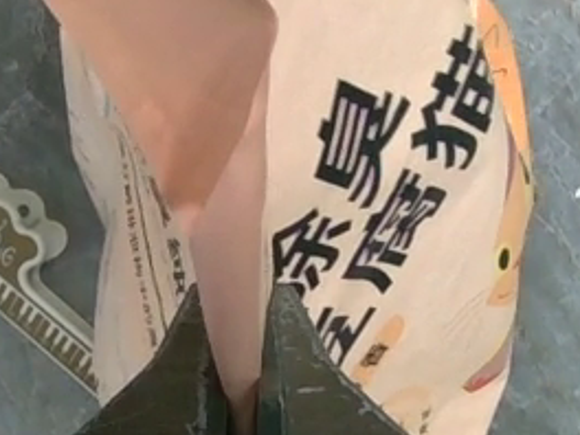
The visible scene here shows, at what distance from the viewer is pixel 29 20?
15.02 inches

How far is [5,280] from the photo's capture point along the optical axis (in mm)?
379

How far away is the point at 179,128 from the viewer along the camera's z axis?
0.104m

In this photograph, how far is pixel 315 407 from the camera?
94 millimetres

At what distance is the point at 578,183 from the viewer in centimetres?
35.7

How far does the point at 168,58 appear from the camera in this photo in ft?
0.337

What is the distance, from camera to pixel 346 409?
94 mm

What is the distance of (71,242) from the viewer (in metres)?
0.383

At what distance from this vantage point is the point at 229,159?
10.5cm
